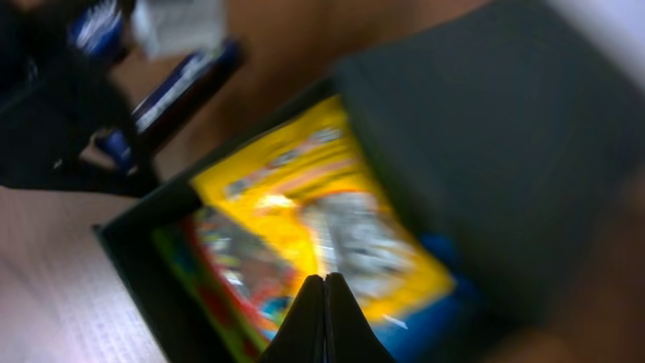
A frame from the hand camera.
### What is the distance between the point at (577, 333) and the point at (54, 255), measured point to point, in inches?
16.8 inches or so.

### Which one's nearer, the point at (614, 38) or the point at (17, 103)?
The point at (17, 103) is closer.

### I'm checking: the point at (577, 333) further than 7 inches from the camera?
Yep

